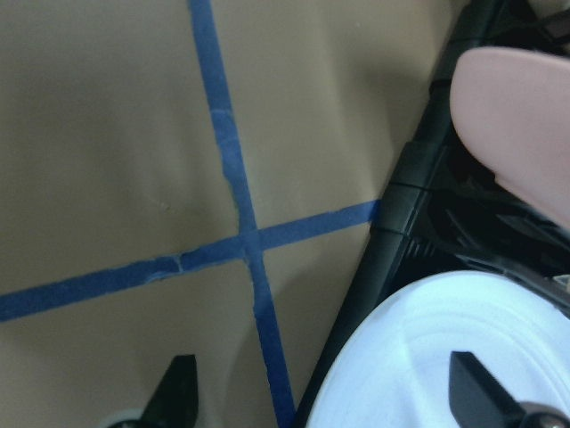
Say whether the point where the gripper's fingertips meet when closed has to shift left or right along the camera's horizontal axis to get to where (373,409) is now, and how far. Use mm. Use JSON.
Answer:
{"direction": "right", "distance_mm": 25}

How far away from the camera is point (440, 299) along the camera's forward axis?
0.624 ft

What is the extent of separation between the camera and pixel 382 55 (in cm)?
20.0

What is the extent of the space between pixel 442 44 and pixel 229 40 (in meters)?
0.112

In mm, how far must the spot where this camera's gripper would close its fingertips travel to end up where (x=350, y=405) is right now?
27

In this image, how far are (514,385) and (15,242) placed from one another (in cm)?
23.9

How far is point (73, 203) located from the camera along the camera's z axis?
15.5 centimetres

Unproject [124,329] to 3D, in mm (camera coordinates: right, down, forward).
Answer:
(-65, 45, 165)

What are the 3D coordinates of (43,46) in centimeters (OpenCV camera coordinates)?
(-8.7, -6.0, 14.7)

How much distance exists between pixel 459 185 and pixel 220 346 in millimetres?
123

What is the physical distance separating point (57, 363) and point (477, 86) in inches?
6.98

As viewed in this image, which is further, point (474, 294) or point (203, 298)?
point (474, 294)

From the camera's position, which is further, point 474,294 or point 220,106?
point 474,294

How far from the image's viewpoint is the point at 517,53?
0.108 metres

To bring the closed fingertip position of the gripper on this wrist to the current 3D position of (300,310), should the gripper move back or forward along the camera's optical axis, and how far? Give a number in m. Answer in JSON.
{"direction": "forward", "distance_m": 0.032}

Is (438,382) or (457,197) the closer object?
(457,197)

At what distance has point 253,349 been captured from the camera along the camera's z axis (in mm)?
185

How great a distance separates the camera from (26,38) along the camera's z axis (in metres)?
0.145

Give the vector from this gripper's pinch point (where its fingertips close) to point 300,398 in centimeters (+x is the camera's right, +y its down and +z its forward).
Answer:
(-0.6, 2.8, 3.4)

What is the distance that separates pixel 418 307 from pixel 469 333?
3.9 centimetres

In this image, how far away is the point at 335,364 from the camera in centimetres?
15.4

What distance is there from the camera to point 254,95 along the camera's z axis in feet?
0.584

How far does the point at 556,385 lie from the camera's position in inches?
8.43

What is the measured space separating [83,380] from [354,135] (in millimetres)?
155

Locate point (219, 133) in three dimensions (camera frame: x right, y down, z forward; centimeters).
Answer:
(-2.9, -3.5, 17.4)
